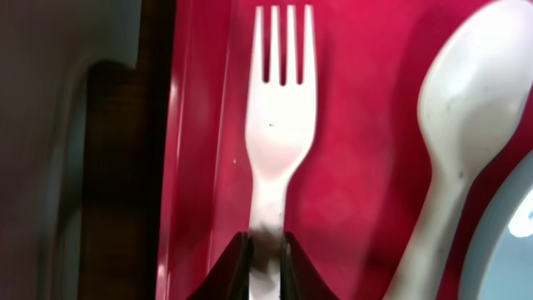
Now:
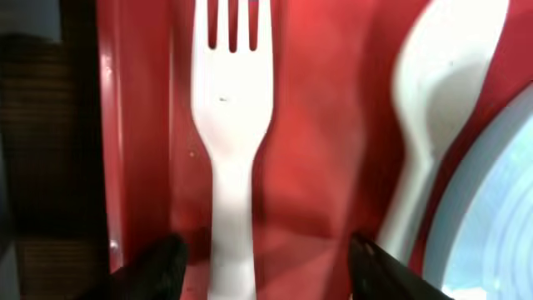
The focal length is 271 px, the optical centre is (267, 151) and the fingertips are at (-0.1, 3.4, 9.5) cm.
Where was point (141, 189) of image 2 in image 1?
[190, 189]
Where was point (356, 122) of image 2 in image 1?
[388, 144]
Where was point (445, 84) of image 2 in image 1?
[480, 109]
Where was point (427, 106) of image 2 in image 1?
[459, 129]
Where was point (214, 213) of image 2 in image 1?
[251, 222]
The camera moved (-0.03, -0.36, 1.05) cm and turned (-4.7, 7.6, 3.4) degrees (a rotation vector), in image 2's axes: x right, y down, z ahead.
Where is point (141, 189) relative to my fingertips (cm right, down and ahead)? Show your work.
In image 1: (190, 189)
Lens distortion: small
Without the rotation = (190, 189) rotated by (4.7, -7.6, -3.4) degrees = (152, 174)
Disparity in y = 174 - 189 = -15 px
Pixels from centre = 174 - 151 = 23 px
Depth = (focal length × move down - pixels from centre × move ahead) / disparity = (271 × (-0.36) - 23 × 1.05) / (-15) = (-97.56 - 24.15) / (-15) = -121.71 / (-15) = 8.1 cm
Right of the camera = (x - centre x) × depth / focal length = (141 - 267) × 8.1 / 271 = -3.8 cm
Down from the camera = (y - centre y) × depth / focal length = (189 - 151) × 8.1 / 271 = 1.1 cm
From the fingertips = (right, down, depth) - fingertips = (-3.8, 1.1, 8.1) - (-0.1, 3.4, 9.5) = (-3.7, -2.3, -1.4) cm
Would the fingertips close on that exact spot? no
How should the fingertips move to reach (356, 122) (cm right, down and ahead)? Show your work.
In image 1: (388, 144)
Lens distortion: small
Without the rotation = (388, 144) rotated by (4.7, -7.6, -3.4) degrees = (346, 117)
Disparity in x = 346 - 356 = -10 px
Pixels from centre = 346 - 267 = 79 px
Depth = (focal length × move right - pixels from centre × move ahead) / disparity = (271 × (-0.03) - 79 × 1.05) / (-10) = (-8.13 - 82.95) / (-10) = -91.08 / (-10) = 9.1 cm
Right of the camera = (x - centre x) × depth / focal length = (356 - 267) × 9.1 / 271 = 3.0 cm
Down from the camera = (y - centre y) × depth / focal length = (122 - 151) × 9.1 / 271 = -1.0 cm
From the fingertips = (right, down, depth) - fingertips = (3.0, -1.0, 9.1) - (-0.1, 3.4, 9.5) = (3.1, -4.4, -0.4) cm
Would the fingertips close on that exact spot? no
